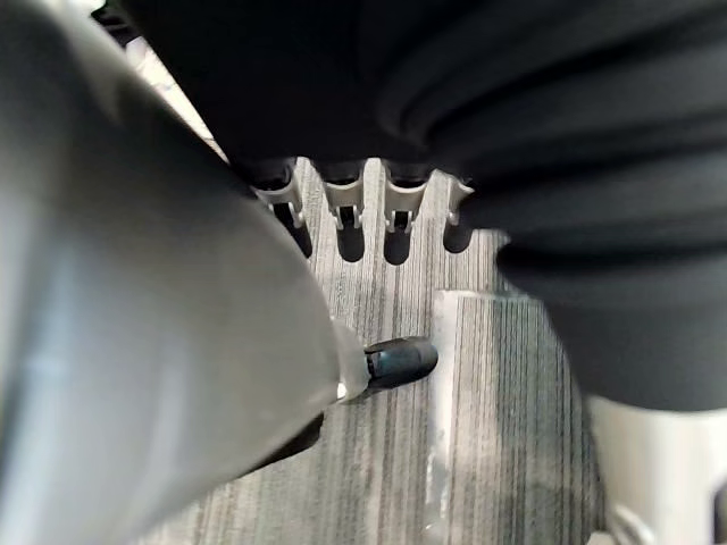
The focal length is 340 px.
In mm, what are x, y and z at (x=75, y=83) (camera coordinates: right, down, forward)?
(-61, -41, 70)

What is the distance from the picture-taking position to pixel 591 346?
0.258 ft

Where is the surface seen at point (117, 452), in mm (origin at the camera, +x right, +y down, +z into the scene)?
(-54, 36, 73)

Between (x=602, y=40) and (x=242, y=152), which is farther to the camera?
(x=242, y=152)

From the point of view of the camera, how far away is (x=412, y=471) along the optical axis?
52.4 centimetres

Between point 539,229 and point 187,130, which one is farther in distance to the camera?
point 187,130

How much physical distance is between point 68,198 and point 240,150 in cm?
4.0

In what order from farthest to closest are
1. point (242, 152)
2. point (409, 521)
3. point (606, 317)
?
point (409, 521) > point (242, 152) > point (606, 317)

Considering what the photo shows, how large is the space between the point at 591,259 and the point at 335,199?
10.6 cm

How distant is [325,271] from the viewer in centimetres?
61.2

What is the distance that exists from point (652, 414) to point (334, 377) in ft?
0.389

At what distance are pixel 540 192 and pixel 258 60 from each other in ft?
0.187

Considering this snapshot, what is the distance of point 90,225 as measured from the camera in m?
0.071

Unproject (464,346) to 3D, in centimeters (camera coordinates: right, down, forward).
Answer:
(14.8, 10.4, 55.8)

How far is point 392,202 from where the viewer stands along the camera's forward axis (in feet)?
0.510

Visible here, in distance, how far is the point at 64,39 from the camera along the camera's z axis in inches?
2.68

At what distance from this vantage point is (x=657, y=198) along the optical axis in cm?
5.3

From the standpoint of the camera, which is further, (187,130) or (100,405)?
(187,130)

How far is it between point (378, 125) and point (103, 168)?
6.0cm

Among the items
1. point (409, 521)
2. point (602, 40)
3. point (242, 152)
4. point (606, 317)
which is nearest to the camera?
point (602, 40)

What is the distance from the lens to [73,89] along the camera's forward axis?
70 millimetres

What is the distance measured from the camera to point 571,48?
0.047 meters

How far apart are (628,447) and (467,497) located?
49.6 centimetres
